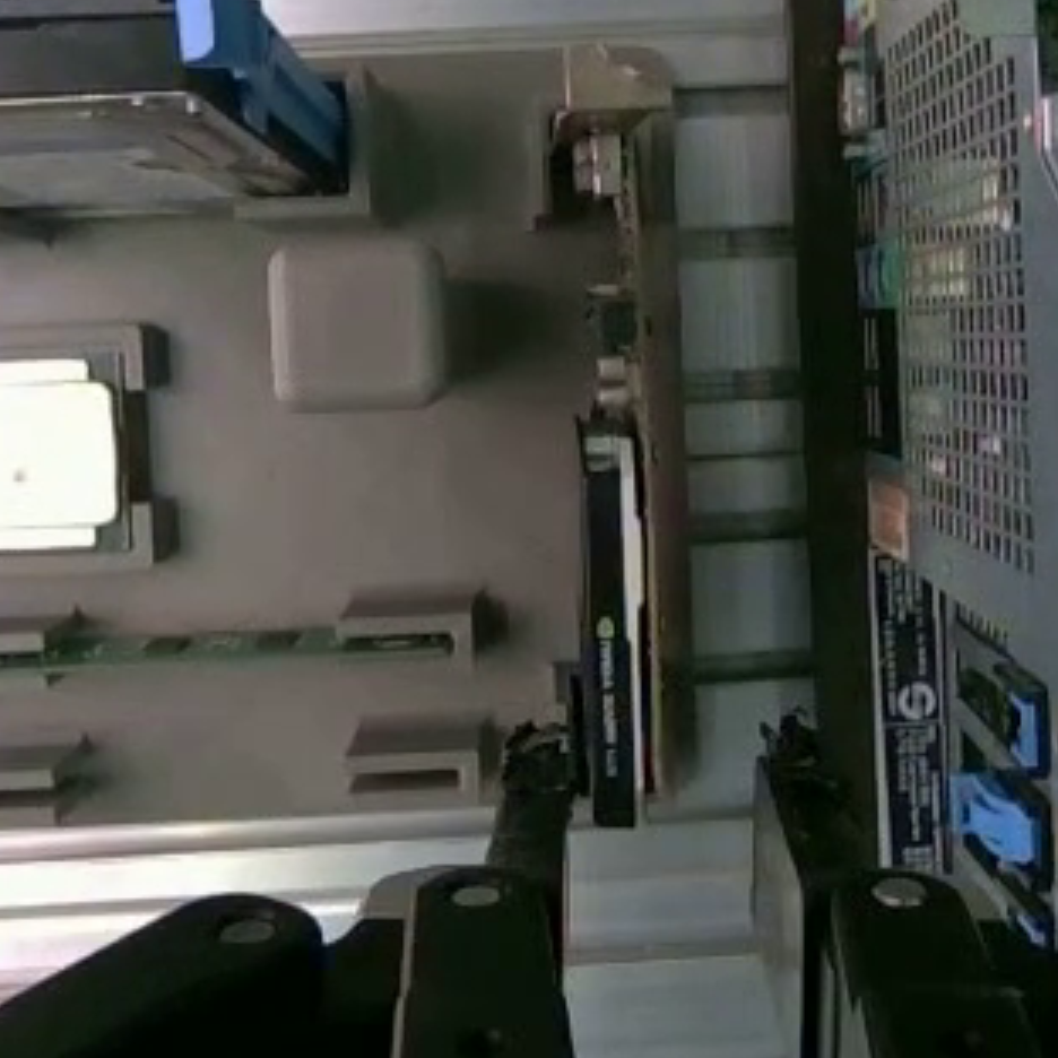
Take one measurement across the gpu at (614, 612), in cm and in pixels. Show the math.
Physical size ≈ 8.9 cm
Edge pixels: (612, 432), (617, 825)
Size in pixels = √((617 − 612)² + (825 − 432)²) = 393 px
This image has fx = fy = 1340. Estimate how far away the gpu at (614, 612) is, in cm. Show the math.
Distance = focal length × physical size ÷ size in pixels = 1340 × 8.9 ÷ 393 = 30.3 cm
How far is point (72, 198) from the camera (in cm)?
32.2
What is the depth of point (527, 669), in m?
0.37
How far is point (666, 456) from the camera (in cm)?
37.3
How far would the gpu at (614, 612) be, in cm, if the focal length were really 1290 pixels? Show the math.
Distance = focal length × physical size ÷ size in pixels = 1290 × 8.9 ÷ 393 = 29.2 cm
